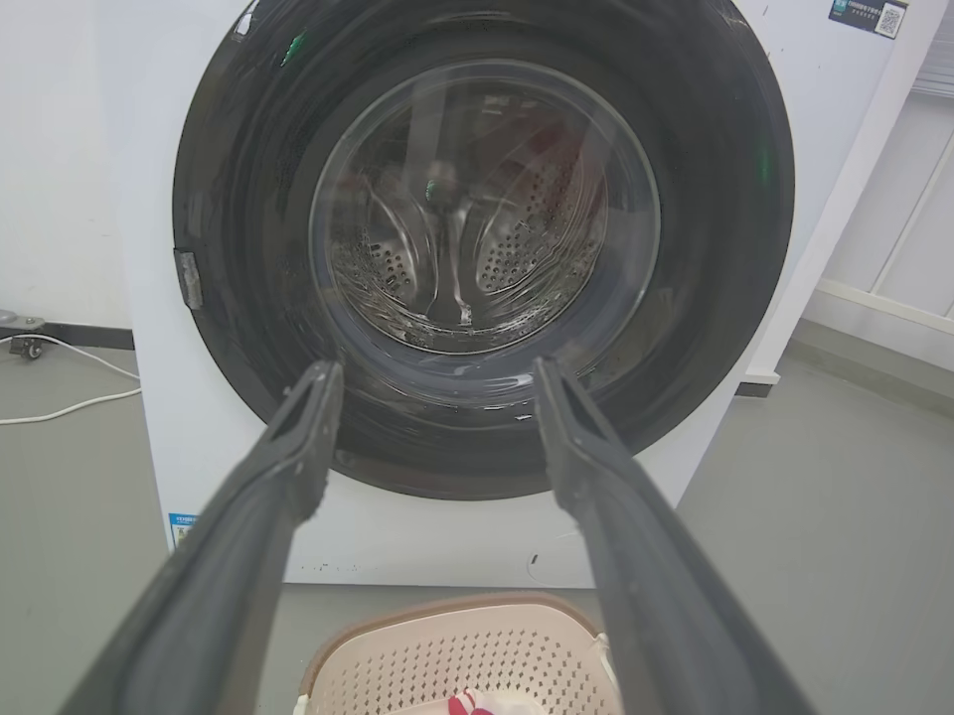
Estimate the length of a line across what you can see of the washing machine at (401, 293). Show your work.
Real size ≈ 54.1 cm
Opposite edges: (130, 293), (773, 293)
Size in the image = 773 − 130 = 643 px
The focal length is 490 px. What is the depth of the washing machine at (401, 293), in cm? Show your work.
Distance = focal length × real size / size in the image = 490 × 54.1 / 643 = 41.2 cm
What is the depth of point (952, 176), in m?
1.331
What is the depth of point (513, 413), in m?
0.494
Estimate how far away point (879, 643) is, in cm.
67.2
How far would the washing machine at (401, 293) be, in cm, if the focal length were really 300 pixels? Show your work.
Distance = focal length × real size / size in the image = 300 × 54.1 / 643 = 25.2 cm
